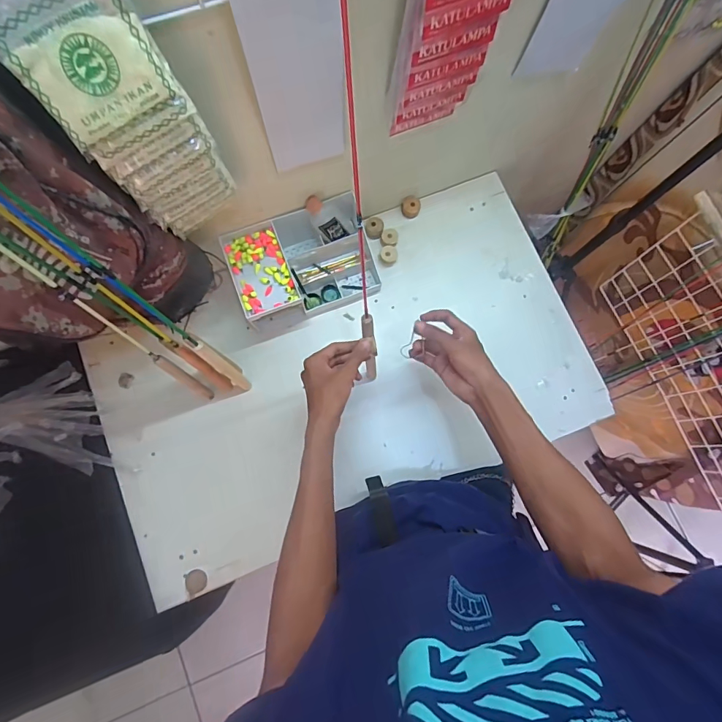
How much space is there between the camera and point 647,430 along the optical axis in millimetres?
1130

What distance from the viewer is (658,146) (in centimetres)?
81.9

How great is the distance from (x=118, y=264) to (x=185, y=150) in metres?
0.134

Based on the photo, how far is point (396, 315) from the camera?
2.449 feet

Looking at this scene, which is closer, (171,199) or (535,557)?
(535,557)

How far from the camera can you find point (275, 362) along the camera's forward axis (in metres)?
0.790

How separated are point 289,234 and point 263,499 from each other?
0.479 metres

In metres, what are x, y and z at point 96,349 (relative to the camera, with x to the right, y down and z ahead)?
(-0.454, -0.019, 0.719)

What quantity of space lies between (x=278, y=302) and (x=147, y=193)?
0.262m

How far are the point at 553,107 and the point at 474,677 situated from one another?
36.00 inches

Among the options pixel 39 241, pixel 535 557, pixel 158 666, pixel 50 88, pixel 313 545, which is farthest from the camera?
pixel 158 666

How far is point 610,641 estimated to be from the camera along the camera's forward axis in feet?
0.822

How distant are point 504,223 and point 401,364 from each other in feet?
1.072

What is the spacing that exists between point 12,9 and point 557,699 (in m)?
0.525

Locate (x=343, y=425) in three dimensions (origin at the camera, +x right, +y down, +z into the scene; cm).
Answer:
(-2.9, 10.8, 69.8)

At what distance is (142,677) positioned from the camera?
1.199m

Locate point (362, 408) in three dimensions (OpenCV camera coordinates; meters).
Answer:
(0.003, 0.081, 0.708)

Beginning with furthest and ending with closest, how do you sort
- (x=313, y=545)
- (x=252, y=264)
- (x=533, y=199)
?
(x=533, y=199) → (x=252, y=264) → (x=313, y=545)

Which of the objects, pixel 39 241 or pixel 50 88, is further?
pixel 39 241

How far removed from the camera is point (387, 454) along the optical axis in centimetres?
70.1

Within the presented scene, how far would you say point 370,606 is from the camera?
0.338m

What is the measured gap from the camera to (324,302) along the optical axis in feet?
2.428

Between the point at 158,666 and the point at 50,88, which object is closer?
the point at 50,88
